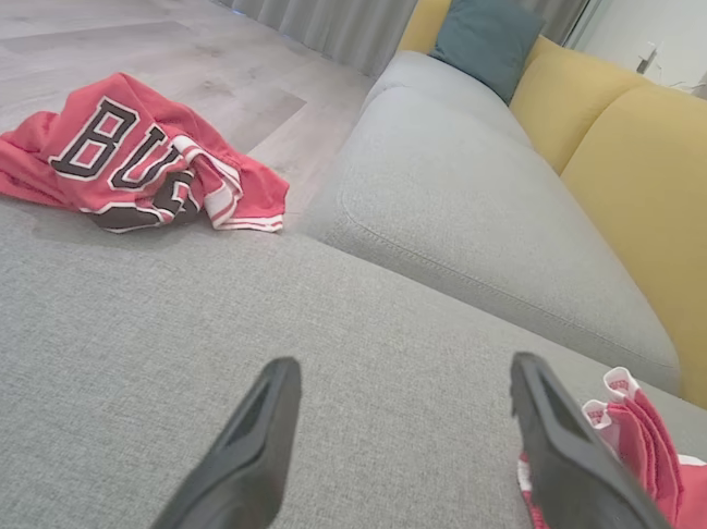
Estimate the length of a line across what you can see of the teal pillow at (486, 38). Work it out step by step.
Physical span ≈ 43.9 cm
Edges: (444, 20), (528, 56)
Span in pixels = √((528 − 444)² + (56 − 20)²) = 91 px
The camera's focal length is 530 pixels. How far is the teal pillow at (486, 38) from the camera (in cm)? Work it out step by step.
Distance = focal length × physical span / span in pixels = 530 × 43.9 / 91 = 255.7 cm
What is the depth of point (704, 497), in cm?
27.2
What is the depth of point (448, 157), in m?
0.945
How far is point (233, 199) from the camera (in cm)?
39.9
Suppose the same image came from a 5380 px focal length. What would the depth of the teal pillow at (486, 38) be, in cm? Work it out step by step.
Distance = focal length × physical span / span in pixels = 5380 × 43.9 / 91 = 2595.4 cm
